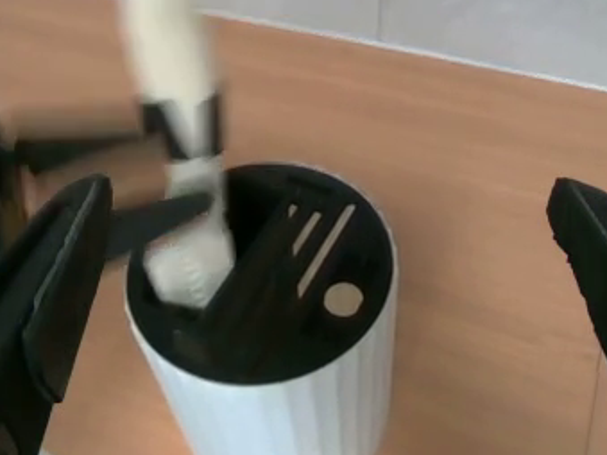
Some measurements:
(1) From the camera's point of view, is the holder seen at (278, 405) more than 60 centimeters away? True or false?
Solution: False.
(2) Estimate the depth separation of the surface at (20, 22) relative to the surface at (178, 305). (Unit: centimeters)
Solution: 59.6 centimeters.
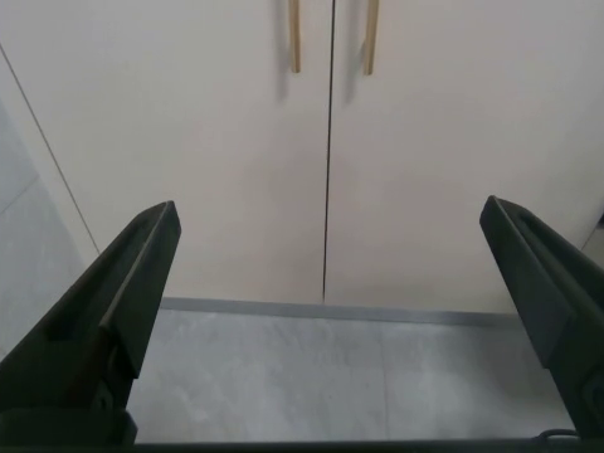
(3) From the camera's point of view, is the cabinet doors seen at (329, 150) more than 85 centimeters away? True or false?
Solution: False.
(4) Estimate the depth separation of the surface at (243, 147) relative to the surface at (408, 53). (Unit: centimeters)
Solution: 9.1 centimeters.
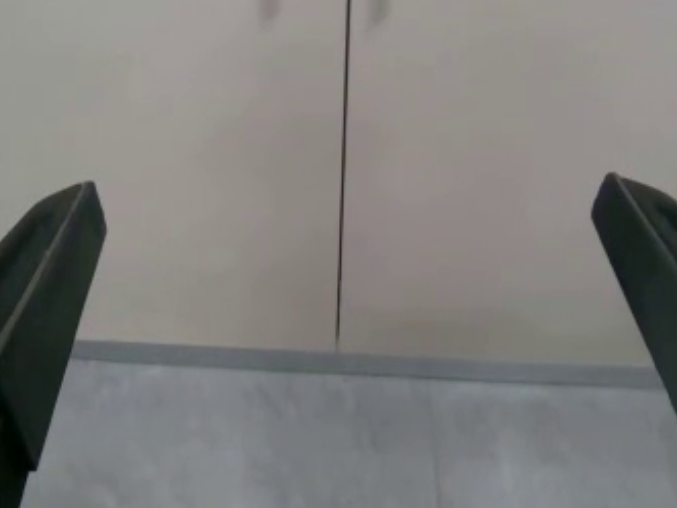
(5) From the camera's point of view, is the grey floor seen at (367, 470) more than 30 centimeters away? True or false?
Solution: True.
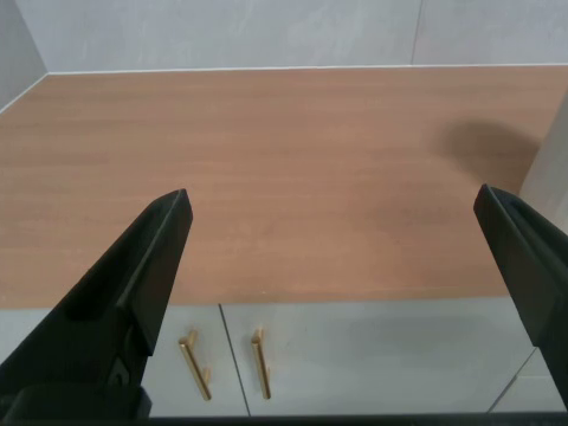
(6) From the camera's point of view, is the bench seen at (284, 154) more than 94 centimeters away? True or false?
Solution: False.
